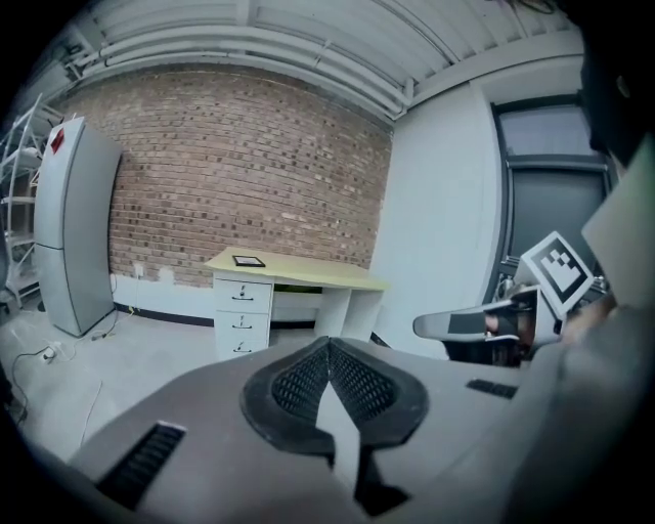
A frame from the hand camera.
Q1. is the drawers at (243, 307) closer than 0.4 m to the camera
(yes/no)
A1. no

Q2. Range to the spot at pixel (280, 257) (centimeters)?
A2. 119.2 cm

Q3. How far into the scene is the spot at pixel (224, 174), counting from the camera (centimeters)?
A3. 102.5 cm

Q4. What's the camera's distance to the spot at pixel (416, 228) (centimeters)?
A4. 128.5 cm

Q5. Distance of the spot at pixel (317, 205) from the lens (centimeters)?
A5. 138.7 cm

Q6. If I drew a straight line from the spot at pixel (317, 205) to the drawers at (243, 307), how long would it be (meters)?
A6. 1.057 m

